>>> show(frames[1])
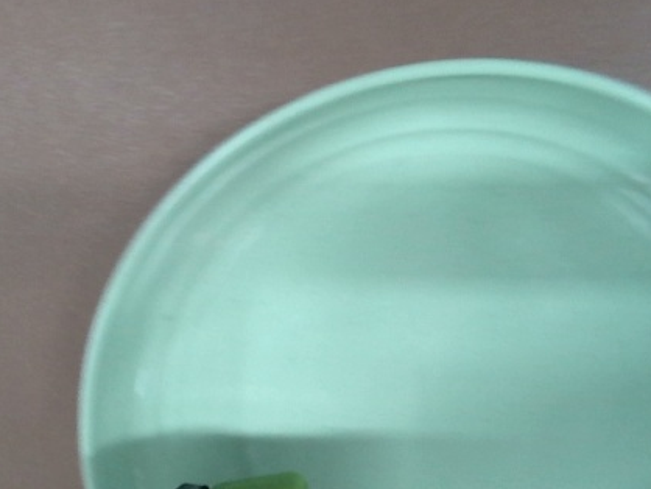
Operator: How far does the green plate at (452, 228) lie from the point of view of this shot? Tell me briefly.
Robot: Around 16.8 centimetres.
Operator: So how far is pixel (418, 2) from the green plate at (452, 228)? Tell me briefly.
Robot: Looks like 6.1 centimetres.
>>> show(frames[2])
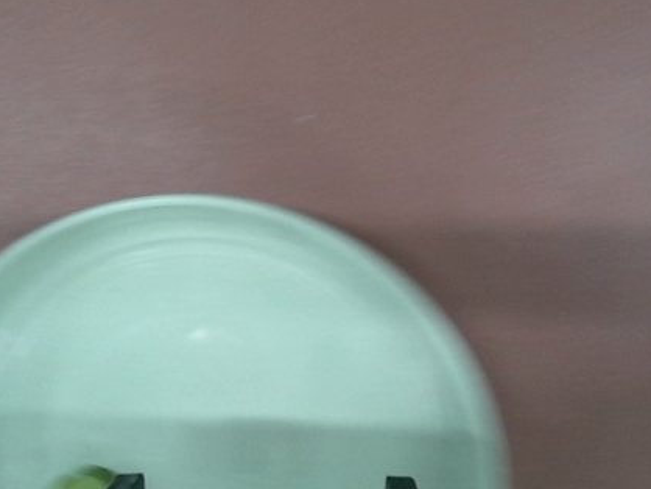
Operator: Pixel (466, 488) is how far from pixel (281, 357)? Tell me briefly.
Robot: 7.6 centimetres
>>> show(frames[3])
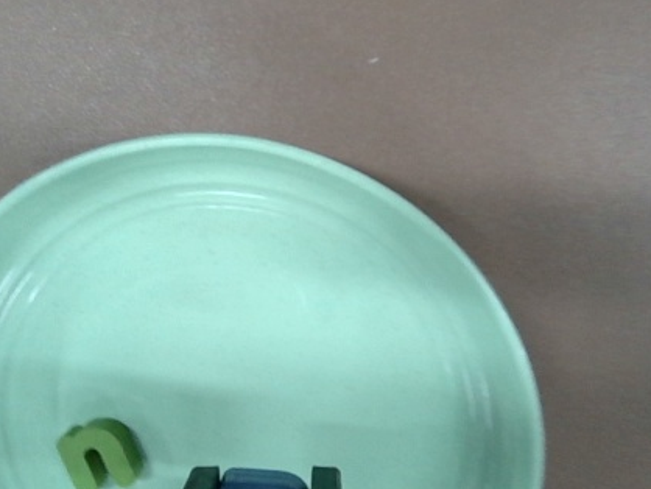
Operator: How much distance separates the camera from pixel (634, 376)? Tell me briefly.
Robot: Maybe 20.0 centimetres.
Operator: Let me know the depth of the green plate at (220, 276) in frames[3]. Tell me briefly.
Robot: 19.2 centimetres.
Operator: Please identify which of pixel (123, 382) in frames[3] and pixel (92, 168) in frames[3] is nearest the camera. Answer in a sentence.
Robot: Pixel (92, 168) in frames[3] is closest.
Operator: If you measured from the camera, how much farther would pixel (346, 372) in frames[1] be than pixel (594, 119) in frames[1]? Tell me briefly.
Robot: About 2.6 centimetres further away.
